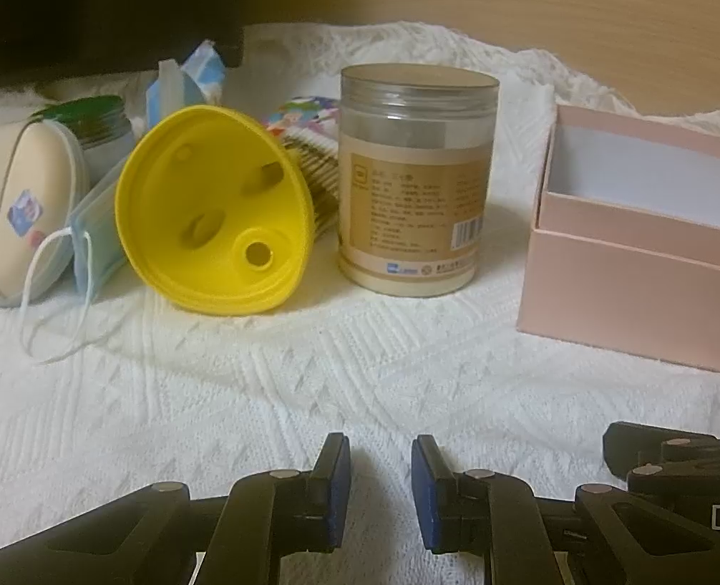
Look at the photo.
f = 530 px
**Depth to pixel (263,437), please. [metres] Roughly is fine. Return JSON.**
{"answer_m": 0.18}

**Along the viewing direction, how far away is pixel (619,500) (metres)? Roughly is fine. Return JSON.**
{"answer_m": 0.09}

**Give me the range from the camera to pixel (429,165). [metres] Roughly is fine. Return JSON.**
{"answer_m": 0.22}

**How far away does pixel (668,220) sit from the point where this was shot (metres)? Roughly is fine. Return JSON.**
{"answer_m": 0.19}

